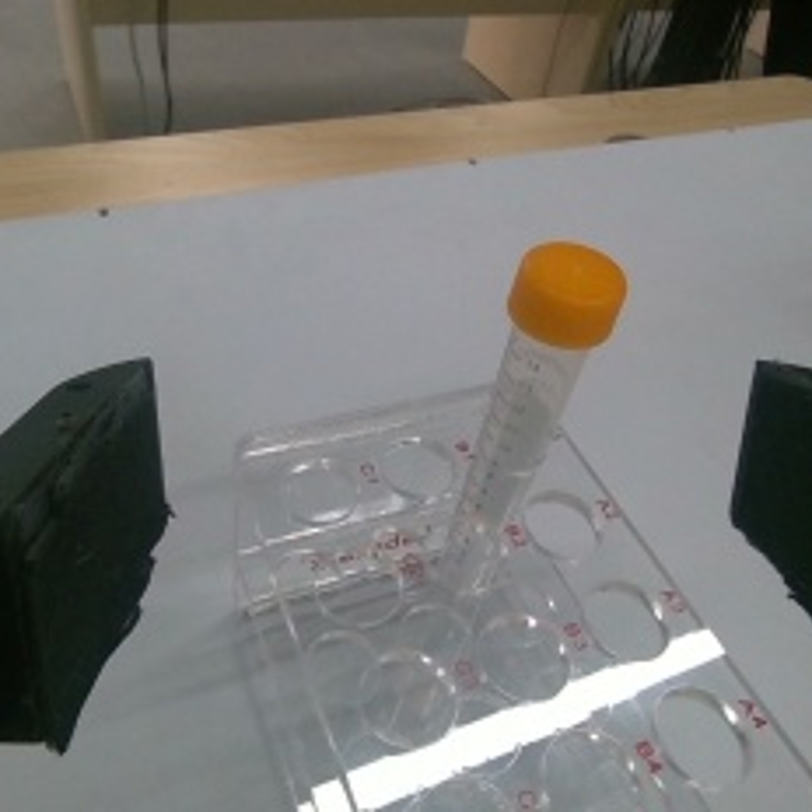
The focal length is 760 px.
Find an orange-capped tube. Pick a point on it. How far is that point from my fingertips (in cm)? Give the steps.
Where the fingertips would meet: pixel (438, 406), depth ≈ 11.2 cm
Orange-capped tube: pixel (568, 292), depth ≈ 14.0 cm
Ahead = object depth − fingertip depth = 14.0 − 11.2 = 2.8 cm
Right of the fingertips ≈ 2.7 cm
Down from the fingertips ≈ -2.0 cm
Straight-line distance = √(ahead² + right² + down²) = √(2.8² + 2.7² + (-2.0)²) = 4.4 cm
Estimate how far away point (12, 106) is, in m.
1.827
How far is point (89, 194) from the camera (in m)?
0.395
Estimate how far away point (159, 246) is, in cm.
33.5
